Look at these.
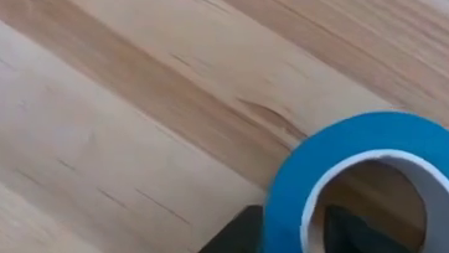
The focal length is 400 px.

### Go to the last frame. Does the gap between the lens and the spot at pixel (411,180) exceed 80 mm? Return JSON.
{"value": true}

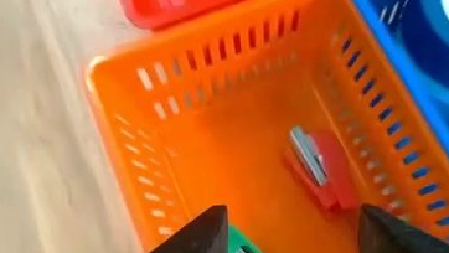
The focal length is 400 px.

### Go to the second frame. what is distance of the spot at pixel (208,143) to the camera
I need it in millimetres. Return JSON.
{"value_mm": 203}

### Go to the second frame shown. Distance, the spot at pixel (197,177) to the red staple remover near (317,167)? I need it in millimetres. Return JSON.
{"value_mm": 58}

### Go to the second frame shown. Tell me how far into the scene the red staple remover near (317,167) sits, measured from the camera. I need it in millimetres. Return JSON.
{"value_mm": 189}

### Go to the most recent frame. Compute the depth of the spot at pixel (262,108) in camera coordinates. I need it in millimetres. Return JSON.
{"value_mm": 209}

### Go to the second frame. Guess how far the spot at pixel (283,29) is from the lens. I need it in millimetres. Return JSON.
{"value_mm": 182}

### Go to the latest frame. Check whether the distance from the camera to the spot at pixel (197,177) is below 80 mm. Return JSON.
{"value": false}

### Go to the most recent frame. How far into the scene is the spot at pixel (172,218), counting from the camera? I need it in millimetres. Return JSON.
{"value_mm": 168}

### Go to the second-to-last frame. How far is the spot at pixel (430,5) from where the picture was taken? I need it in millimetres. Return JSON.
{"value_mm": 122}

